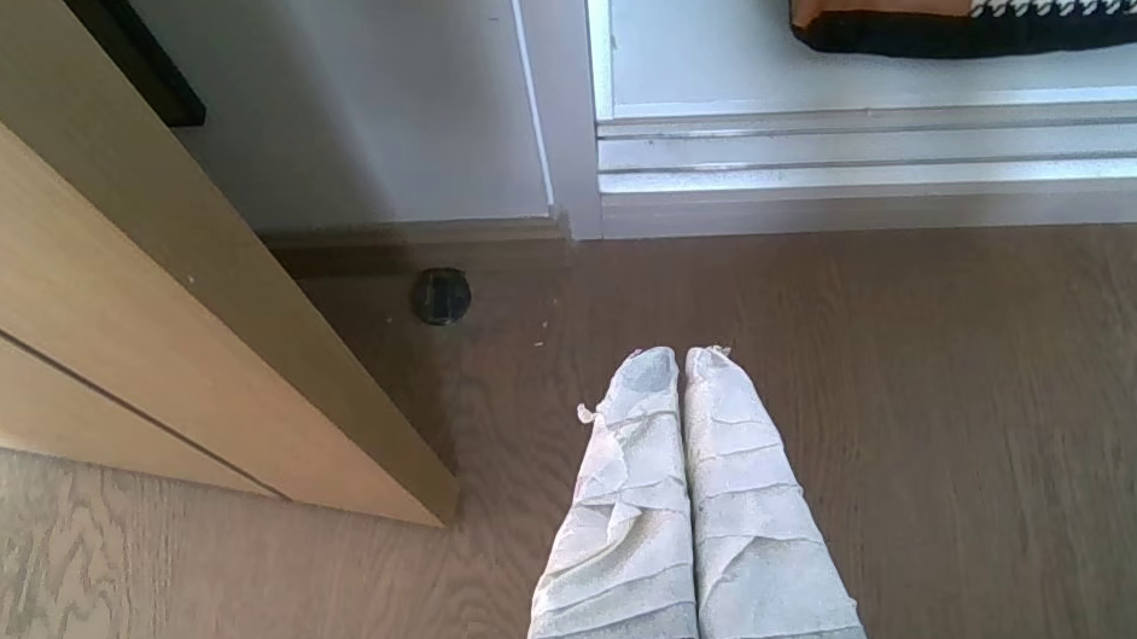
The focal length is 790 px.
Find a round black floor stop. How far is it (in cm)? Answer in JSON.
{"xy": [439, 295], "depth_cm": 82.1}
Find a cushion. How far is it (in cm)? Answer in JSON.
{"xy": [1018, 11], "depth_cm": 72.8}
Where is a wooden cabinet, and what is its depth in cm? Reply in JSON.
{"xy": [65, 282], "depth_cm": 31.4}
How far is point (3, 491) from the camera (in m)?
0.774
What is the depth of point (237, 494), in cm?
75.5
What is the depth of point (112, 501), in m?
0.763
